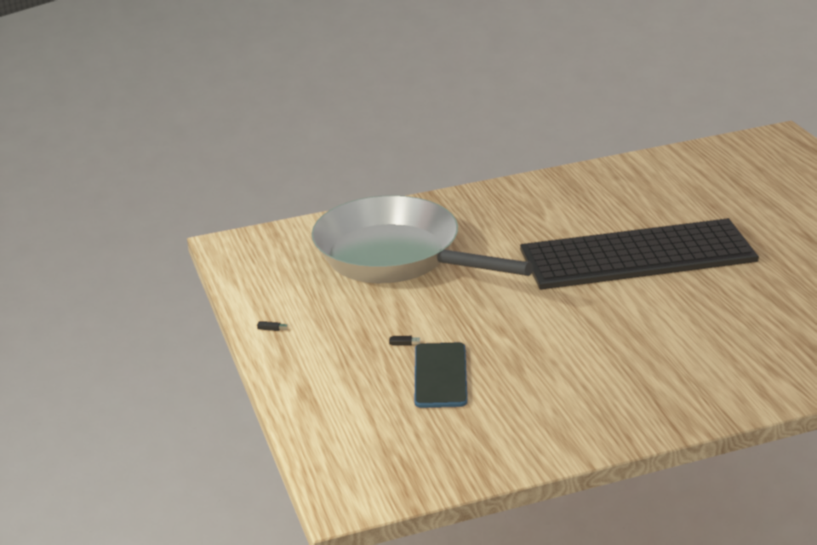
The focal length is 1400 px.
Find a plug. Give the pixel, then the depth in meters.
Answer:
[271, 326], 2.116 meters

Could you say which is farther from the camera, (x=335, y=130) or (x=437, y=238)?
(x=335, y=130)

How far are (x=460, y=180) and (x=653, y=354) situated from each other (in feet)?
6.393

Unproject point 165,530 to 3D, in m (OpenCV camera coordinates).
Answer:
(-0.468, 0.497, 2.699)

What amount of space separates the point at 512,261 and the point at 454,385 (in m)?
0.257

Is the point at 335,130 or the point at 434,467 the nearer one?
the point at 434,467

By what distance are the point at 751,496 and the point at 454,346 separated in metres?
0.947

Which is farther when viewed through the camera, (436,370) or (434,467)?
(436,370)

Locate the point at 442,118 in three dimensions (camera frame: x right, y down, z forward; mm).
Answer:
(103, -470, 4283)

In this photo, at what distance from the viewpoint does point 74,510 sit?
9.066ft

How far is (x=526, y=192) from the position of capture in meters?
2.472

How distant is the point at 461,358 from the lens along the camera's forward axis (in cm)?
202.0

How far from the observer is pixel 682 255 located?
222.8 centimetres

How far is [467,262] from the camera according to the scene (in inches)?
85.87

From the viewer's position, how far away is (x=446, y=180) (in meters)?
3.926

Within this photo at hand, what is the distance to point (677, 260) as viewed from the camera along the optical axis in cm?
221.5

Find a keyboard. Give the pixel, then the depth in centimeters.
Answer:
(637, 253), 224.0 centimeters

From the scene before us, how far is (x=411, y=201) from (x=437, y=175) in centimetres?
158.2

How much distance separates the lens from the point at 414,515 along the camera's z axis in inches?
68.58
